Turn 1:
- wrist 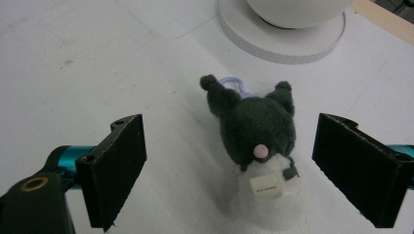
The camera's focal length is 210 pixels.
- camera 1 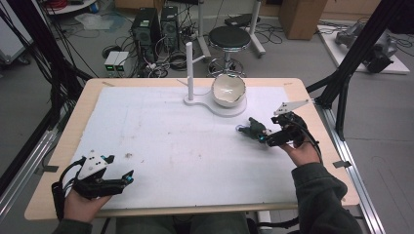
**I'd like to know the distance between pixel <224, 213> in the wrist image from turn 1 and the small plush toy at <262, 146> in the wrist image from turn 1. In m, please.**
0.073 meters

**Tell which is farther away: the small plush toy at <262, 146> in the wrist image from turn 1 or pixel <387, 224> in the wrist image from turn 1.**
the small plush toy at <262, 146> in the wrist image from turn 1

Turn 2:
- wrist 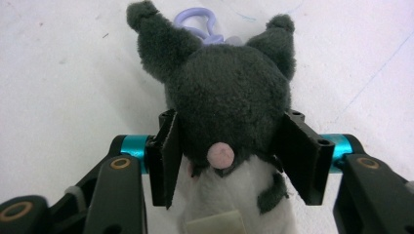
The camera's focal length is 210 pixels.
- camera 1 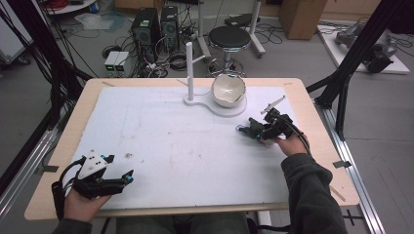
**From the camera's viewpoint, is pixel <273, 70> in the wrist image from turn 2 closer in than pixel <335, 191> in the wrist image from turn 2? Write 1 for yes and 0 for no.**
1

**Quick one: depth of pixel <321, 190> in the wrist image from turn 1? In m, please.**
0.194 meters

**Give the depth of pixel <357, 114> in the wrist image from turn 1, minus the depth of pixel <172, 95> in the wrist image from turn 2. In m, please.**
0.147 meters

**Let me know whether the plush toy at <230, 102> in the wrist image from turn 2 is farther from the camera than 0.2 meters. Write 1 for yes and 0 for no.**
0

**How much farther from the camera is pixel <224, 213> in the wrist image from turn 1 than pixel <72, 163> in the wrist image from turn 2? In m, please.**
0.054 meters

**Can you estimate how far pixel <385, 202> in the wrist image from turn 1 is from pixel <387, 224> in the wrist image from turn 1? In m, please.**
0.008 meters

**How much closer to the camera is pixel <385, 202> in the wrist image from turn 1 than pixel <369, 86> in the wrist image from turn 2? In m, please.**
0.077 meters

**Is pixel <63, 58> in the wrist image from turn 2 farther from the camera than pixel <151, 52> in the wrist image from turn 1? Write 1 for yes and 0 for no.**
0

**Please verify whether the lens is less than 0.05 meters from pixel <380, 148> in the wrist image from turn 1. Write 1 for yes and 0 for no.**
0

